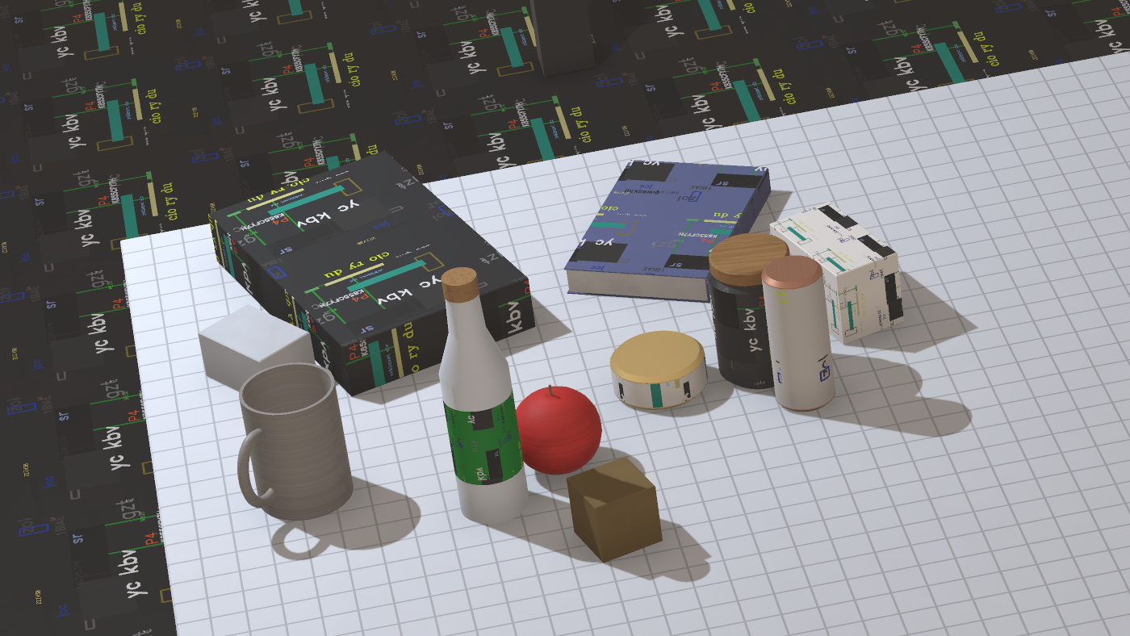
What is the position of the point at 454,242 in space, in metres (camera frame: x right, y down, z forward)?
(-0.103, -0.070, 4.031)

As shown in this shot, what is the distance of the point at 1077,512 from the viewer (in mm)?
3624

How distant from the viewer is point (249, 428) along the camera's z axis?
12.245 ft

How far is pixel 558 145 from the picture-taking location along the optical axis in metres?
5.92

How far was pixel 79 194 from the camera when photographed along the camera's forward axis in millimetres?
5968

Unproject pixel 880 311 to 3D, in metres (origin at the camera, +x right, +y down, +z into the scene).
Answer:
(0.285, -0.006, 3.898)

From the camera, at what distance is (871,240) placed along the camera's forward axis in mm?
3903

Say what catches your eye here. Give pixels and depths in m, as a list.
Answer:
- block (251, 345): 3.928 m
- box (847, 269): 3.863 m

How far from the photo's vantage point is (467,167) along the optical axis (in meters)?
5.90

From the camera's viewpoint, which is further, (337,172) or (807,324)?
(337,172)

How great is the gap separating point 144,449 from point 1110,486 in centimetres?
199.1

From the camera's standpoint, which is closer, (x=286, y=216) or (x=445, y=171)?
(x=286, y=216)

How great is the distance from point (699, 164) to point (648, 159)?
3.55 inches

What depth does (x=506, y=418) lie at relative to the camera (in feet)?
12.06

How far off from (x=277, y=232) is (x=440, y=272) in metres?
0.19

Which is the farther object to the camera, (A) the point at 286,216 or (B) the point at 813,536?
(A) the point at 286,216

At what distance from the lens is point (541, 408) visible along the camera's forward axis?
373.5 centimetres

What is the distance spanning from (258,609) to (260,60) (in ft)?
8.77
